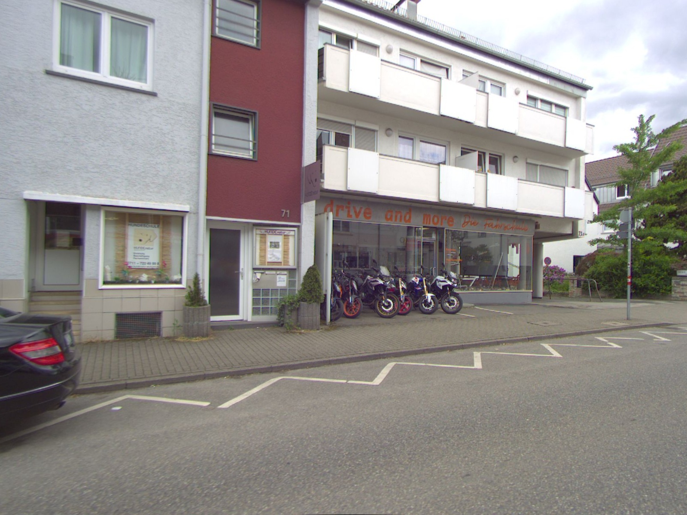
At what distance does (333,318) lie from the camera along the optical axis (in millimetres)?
9936

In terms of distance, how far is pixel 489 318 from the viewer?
429 inches

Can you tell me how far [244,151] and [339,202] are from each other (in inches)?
176

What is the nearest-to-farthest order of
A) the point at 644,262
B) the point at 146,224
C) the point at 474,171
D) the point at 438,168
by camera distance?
1. the point at 146,224
2. the point at 438,168
3. the point at 474,171
4. the point at 644,262

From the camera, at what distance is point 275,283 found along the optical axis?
973 cm

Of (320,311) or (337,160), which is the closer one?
(320,311)

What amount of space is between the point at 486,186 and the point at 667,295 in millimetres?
11290

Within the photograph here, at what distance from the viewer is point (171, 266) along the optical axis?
863cm

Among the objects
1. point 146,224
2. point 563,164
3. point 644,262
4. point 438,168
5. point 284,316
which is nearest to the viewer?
point 146,224

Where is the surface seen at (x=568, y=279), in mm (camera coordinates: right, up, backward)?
(12530, -1166, -23223)

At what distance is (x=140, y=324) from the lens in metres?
8.18

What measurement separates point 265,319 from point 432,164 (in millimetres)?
7504

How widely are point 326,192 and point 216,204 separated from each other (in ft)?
15.1

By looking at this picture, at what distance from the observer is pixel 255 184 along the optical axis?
926 centimetres

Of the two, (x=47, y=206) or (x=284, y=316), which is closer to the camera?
(x=284, y=316)

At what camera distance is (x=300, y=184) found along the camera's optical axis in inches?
381

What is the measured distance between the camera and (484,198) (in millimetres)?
14633

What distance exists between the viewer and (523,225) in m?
17.3

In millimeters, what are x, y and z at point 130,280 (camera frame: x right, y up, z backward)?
(-3989, -412, -8026)

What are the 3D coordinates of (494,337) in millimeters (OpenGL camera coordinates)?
(3224, -1654, -8943)

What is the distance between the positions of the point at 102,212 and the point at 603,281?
22.9m

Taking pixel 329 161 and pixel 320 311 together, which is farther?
pixel 329 161

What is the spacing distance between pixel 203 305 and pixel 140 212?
2.18 meters
